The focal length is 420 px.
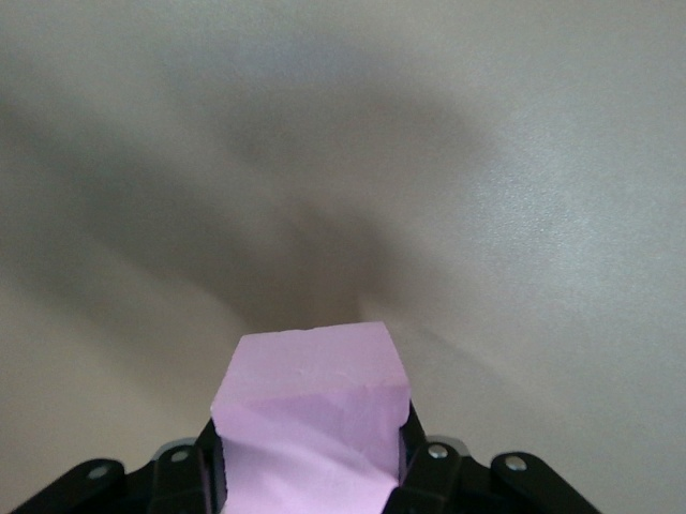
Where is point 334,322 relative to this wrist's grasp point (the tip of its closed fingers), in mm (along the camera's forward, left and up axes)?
(62, -5, 25)

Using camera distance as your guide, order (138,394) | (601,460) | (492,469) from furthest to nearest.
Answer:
1. (138,394)
2. (601,460)
3. (492,469)

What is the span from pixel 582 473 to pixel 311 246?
19.0 cm

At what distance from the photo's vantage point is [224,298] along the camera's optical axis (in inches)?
9.21

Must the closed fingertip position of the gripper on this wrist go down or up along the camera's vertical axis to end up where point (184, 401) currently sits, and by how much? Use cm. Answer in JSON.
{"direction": "down", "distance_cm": 2.9}

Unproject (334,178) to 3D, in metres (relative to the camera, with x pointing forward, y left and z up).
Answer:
(0.207, 0.005, 0.040)

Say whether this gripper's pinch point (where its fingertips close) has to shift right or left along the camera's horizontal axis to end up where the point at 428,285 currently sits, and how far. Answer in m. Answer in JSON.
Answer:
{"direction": "right", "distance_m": 0.053}

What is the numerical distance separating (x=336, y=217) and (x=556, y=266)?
110mm

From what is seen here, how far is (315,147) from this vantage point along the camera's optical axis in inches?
8.05

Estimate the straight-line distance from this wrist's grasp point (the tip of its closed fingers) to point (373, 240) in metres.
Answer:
0.087

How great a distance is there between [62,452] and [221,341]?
0.526ft

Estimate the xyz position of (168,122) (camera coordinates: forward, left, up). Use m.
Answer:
(0.215, 0.092, 0.071)

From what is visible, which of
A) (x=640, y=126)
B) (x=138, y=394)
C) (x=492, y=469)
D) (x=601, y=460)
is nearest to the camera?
(x=492, y=469)

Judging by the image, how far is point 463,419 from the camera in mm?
226

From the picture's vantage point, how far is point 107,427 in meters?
0.274

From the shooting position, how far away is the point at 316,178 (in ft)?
0.683

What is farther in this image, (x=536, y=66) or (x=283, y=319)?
(x=283, y=319)

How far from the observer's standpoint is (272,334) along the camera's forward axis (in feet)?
0.521

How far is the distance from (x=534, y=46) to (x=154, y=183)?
0.649ft

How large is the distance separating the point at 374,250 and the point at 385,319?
1.50 inches

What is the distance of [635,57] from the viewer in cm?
17.2

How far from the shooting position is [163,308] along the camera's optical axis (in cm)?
24.3

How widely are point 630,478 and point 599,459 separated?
0.018 metres

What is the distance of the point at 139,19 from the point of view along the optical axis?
205 mm

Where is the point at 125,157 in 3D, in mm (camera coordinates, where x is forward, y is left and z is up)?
(224, 120, 55)

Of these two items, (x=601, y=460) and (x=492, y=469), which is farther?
(x=601, y=460)

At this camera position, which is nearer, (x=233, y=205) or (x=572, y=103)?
(x=572, y=103)
